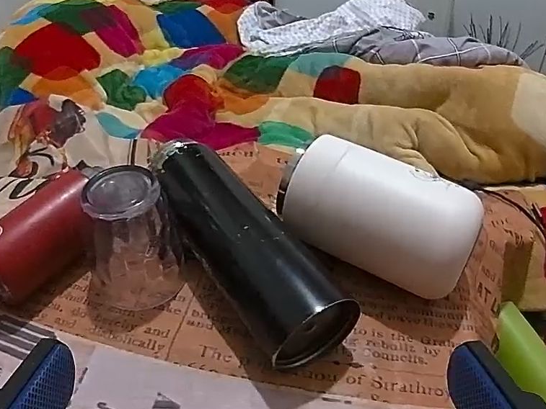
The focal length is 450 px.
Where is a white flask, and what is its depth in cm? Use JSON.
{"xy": [379, 214], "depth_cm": 28.0}
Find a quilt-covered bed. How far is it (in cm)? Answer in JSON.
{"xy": [343, 91], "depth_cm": 72.8}
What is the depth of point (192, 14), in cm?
98.3
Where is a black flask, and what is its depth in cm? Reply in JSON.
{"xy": [257, 250], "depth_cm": 26.6}
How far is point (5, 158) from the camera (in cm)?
60.3
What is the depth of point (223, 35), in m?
0.994
